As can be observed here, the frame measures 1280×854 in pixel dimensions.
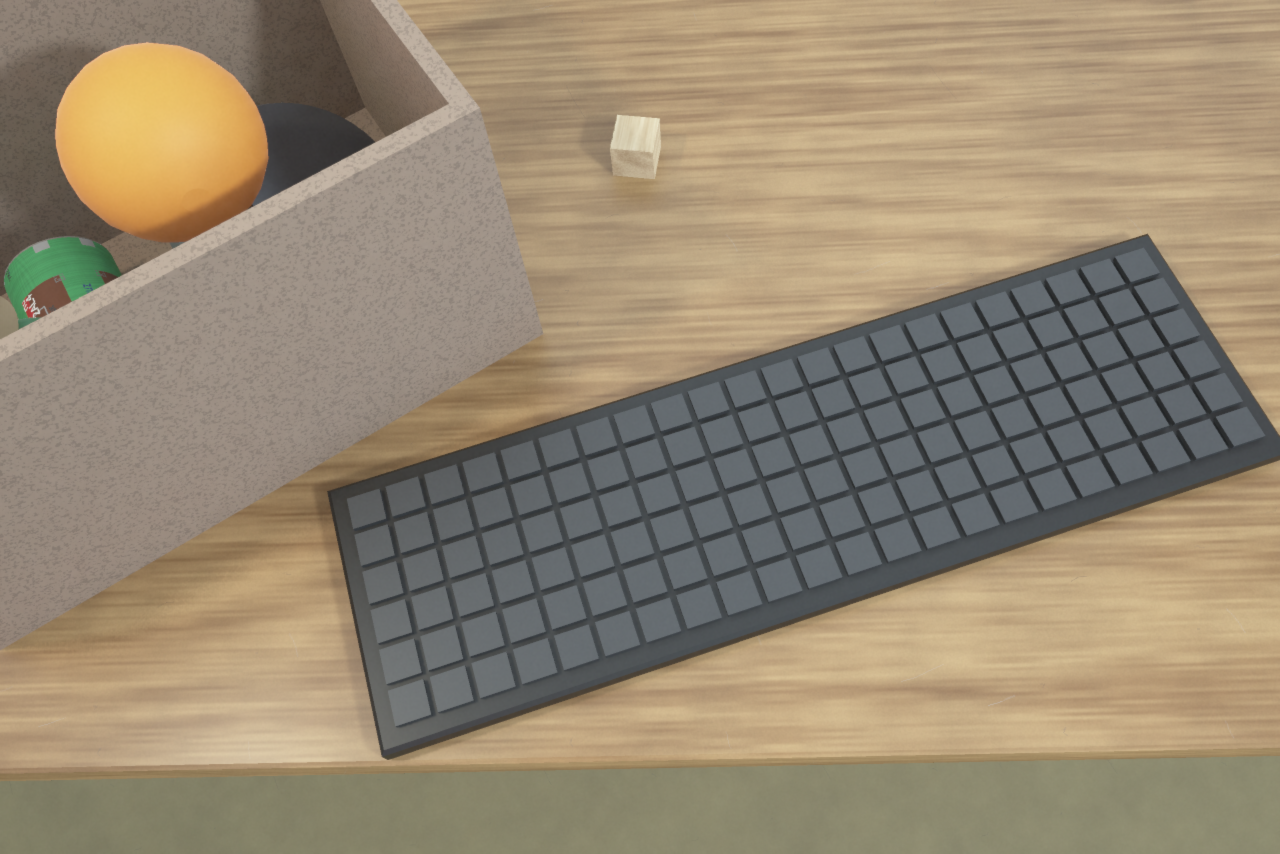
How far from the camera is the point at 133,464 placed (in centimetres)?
44.5

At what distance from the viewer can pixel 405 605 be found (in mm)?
476

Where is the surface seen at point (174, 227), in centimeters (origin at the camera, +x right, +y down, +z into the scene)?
(-18.5, -7.9, 41.7)

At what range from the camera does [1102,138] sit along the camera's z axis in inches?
22.98

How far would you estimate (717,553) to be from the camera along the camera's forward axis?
0.48 meters

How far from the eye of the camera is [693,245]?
0.57 metres

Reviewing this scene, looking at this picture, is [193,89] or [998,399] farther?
[998,399]

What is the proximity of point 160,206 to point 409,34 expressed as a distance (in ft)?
0.39

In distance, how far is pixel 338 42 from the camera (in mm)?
572

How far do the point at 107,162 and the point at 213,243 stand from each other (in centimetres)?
5.8

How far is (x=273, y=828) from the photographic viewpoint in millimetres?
1101

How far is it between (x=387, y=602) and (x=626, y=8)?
39.1cm

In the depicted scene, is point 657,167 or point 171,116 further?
point 657,167

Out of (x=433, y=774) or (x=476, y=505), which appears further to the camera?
(x=433, y=774)

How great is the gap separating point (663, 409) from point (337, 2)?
24.9 centimetres

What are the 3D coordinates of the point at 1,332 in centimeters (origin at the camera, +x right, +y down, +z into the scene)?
(-27.0, -4.0, 44.5)

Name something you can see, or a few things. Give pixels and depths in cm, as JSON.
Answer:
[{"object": "block", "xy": [635, 146], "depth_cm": 57.1}]

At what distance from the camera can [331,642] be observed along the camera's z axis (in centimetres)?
48.8
